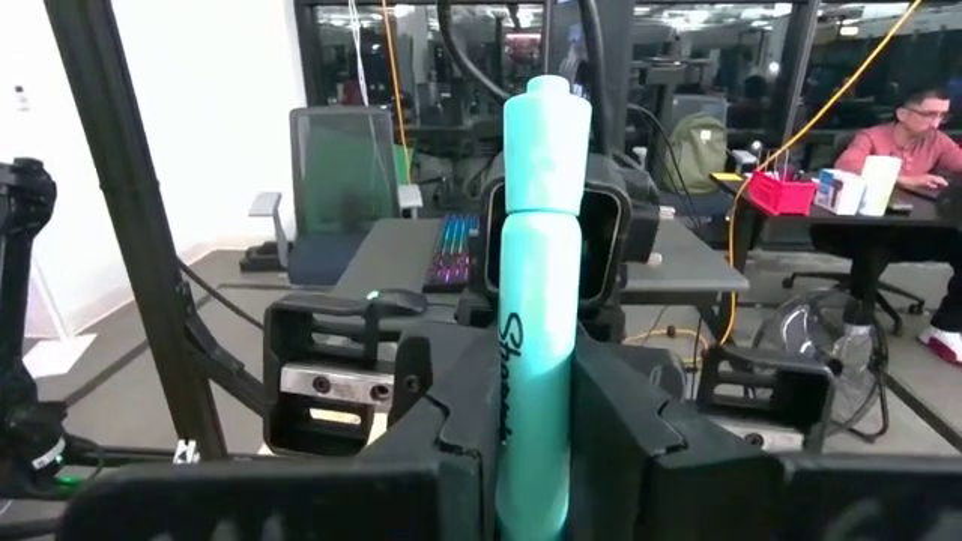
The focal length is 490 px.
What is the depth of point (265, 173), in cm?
347.5
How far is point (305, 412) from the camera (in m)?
0.18
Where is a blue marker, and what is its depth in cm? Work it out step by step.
Position in the image: (546, 113)
Endpoints: (499, 307), (575, 309)
Size in pixels = √((575 − 499)² + (309 − 307)²) = 76 px
Real size ≈ 1.5 cm
Depth = focal length × real size ÷ size in pixels = 490 × 1.5 ÷ 76 = 9.7 cm
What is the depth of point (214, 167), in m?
3.20
